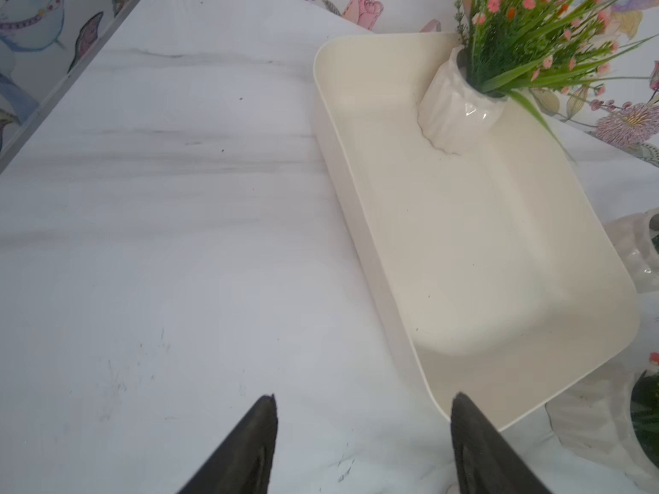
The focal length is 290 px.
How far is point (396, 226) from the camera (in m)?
0.328
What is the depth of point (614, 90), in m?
0.412
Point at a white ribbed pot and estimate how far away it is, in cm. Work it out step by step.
Location: (458, 112)
Opposite edges: (431, 82), (486, 131)
Size in the image = √((486 - 431)² + (131 - 82)²) = 74 px
Actual size ≈ 8.4 cm
Depth = focal length · actual size / size in the image = 290 · 8.4 / 74 = 32.9 cm
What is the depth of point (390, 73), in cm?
34.8
